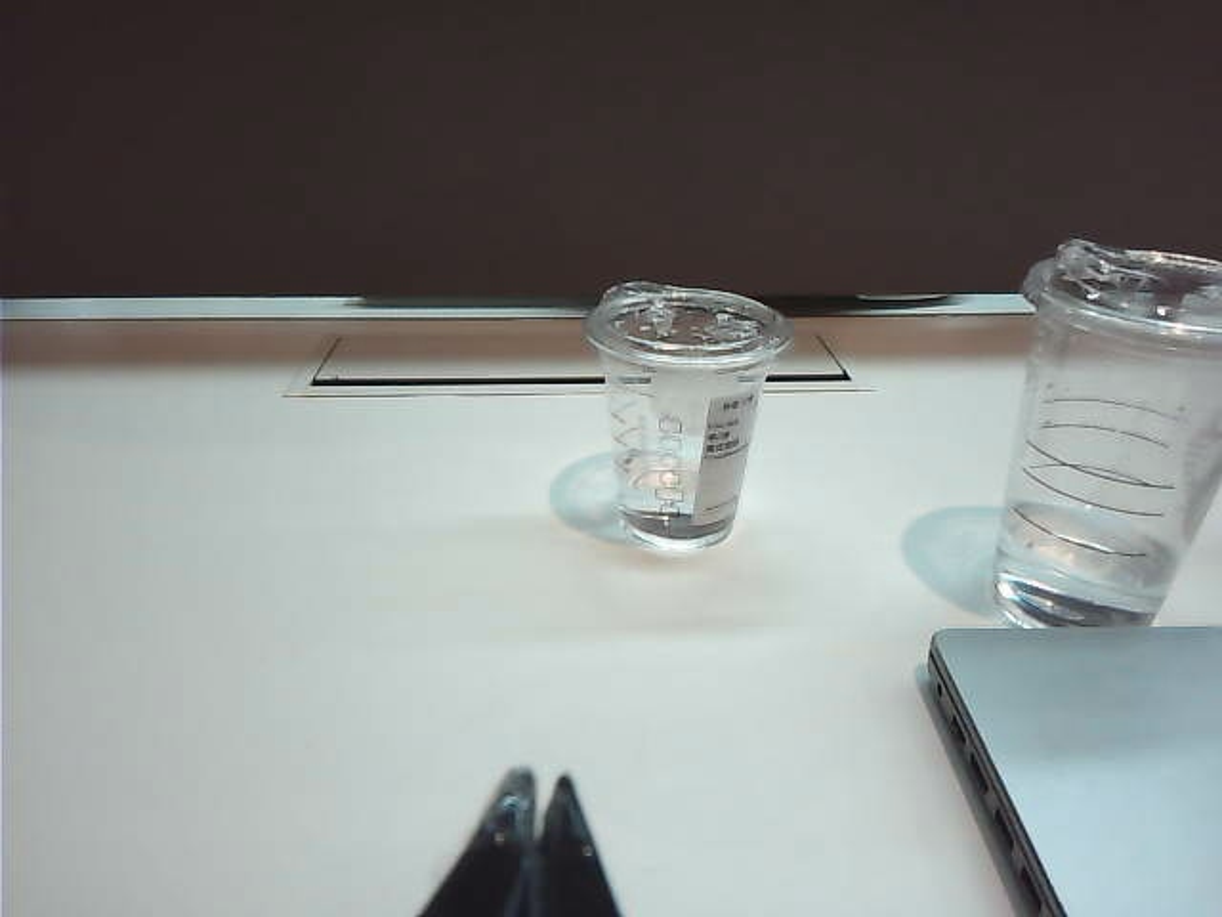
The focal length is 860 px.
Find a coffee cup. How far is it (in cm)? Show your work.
Pixel: (1112, 446)
Opposite edges: (1097, 623), (1136, 251)
Apparent size = sqrt((1136 - 1097)^2 + (623 - 251)^2) = 374 px
Actual size ≈ 14.8 cm
Depth = focal length * actual size / apparent size = 860 * 14.8 / 374 = 34.0 cm
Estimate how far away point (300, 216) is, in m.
0.639
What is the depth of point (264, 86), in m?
0.590
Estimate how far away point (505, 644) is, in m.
0.361
